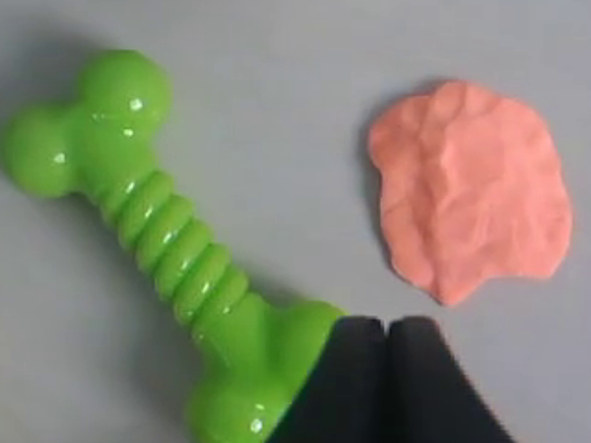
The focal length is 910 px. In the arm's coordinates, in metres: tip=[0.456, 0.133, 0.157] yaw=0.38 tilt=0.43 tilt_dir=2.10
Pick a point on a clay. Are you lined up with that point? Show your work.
Clay: pixel (477, 209)
Where the gripper would land: (407, 271)
Error right in the image ≈ 0.022 m
Error up in the image ≈ 0.021 m
Image right, in the arm's axes = (cos(yaw), sin(yaw)) = (cos(0.38), sin(0.38)) = (0.929, 0.371)
Image up, in the arm's axes = (-sin(yaw), cos(yaw)) = (-0.371, 0.929)
Move = error right × image right + error up × image up = 0.022 × (0.929, 0.371) + 0.021 × (-0.371, 0.929) = (0.013, 0.028) m
Target = tip + move = (0.456, 0.133) + (0.013, 0.028) = (0.469, 0.161) m
Distance to move = √(0.013² + 0.028²) = 0.031 m
Lined up (within 0.02 m)? 0.031 ≥ 0.02, so no
